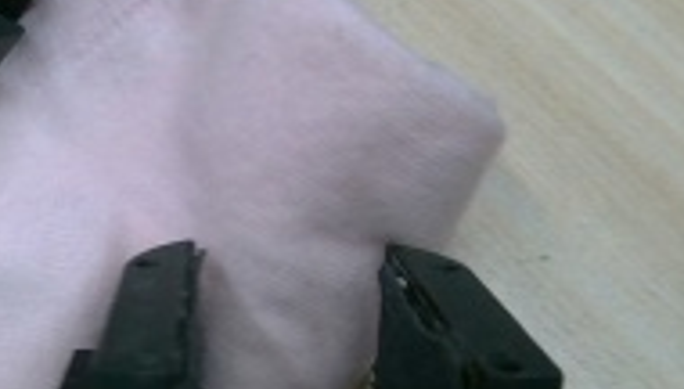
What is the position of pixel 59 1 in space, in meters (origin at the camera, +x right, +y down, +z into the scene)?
(-0.043, -0.029, 0.116)

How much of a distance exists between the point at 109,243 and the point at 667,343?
0.272 feet

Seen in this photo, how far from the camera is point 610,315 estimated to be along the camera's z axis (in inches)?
4.87

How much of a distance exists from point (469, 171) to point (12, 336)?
0.185ft

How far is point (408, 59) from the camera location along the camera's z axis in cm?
9.1

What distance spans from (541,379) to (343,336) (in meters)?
0.030

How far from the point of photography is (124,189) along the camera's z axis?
0.100 metres

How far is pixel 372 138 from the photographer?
0.097 m

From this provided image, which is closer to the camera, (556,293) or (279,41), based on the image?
(279,41)

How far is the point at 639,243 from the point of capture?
5.08 inches

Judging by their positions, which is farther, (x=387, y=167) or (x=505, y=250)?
(x=505, y=250)

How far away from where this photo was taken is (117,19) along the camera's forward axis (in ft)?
0.376

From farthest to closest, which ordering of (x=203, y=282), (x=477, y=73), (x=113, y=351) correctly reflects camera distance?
1. (x=477, y=73)
2. (x=203, y=282)
3. (x=113, y=351)

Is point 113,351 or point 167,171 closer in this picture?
point 113,351

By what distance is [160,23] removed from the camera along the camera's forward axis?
11.4 cm

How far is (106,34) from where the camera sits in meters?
0.115

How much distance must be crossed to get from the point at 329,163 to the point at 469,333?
0.113ft

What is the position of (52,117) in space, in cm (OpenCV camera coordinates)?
(-4.4, -1.2, 11.5)

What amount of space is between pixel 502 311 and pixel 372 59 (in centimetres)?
3.1

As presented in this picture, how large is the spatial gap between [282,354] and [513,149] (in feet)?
0.196

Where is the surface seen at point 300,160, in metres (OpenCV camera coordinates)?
(-0.006, -0.004, 0.106)

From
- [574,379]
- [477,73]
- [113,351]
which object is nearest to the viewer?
[113,351]

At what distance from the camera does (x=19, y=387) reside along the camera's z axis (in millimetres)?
84
